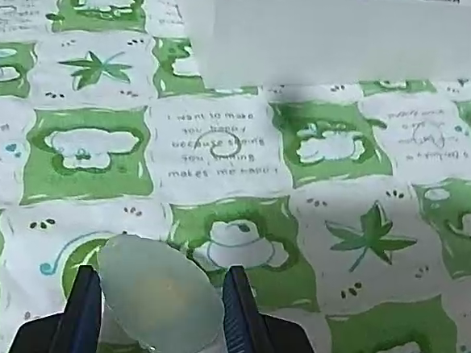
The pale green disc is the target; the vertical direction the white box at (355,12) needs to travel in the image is down.
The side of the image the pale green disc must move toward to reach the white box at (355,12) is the right.
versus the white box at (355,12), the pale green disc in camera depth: closer
